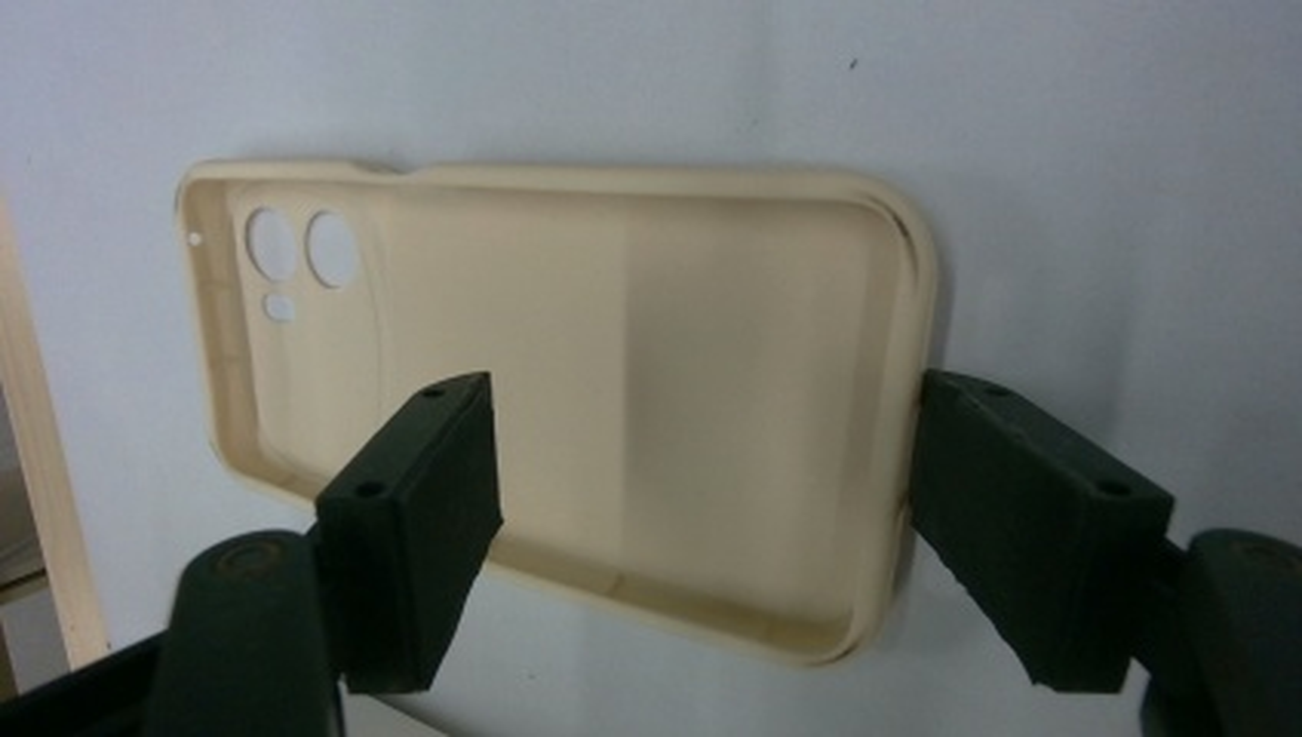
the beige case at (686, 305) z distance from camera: 11.7 centimeters
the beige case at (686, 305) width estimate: 8.3 centimeters
